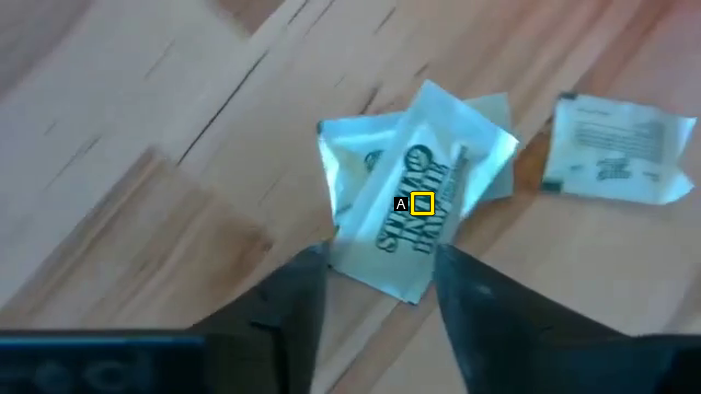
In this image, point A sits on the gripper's right.
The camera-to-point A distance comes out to 4 inches.
